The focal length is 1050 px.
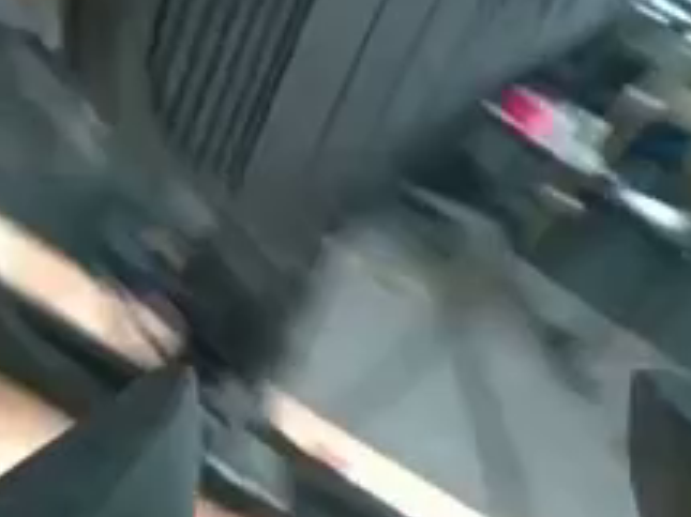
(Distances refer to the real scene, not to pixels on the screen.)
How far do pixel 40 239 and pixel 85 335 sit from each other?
135mm

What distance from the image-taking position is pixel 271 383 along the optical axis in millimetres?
669

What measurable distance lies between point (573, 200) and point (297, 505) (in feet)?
14.124

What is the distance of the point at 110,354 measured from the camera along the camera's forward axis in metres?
0.695

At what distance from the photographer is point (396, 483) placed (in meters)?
0.832

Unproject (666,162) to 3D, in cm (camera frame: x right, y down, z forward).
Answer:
(145.6, -43.8, 473.9)

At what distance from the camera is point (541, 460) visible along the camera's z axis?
3834 millimetres

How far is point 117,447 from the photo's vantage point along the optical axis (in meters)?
0.083

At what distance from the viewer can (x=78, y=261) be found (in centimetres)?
80.5

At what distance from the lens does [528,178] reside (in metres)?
4.854

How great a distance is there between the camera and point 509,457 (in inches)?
144.99

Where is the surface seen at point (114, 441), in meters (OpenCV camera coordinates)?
(-0.019, 0.015, 0.085)

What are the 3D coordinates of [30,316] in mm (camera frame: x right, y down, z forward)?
(-204, 37, 676)

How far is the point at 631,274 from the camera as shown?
4.893 metres
